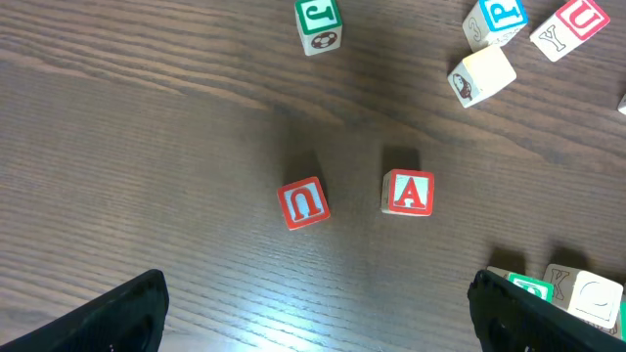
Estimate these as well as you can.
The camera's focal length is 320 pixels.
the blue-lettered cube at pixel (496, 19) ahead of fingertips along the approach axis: 19.0 centimeters
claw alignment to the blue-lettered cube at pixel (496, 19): 13.4 centimeters to the right, 7.4 centimeters up
